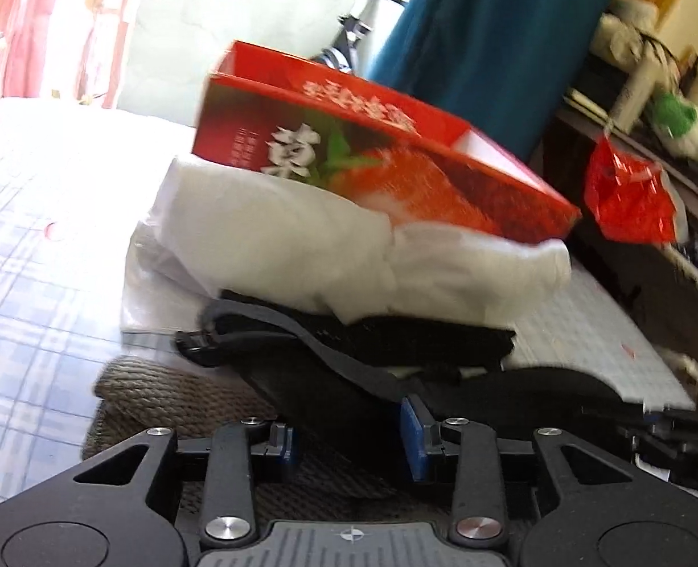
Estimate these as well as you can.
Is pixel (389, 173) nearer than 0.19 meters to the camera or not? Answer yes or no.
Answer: no
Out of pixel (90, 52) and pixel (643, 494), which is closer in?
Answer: pixel (643, 494)
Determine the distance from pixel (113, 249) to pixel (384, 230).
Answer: 0.184 meters
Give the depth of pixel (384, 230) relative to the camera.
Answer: 0.249 meters
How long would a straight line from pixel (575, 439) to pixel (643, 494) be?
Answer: 0.027 meters
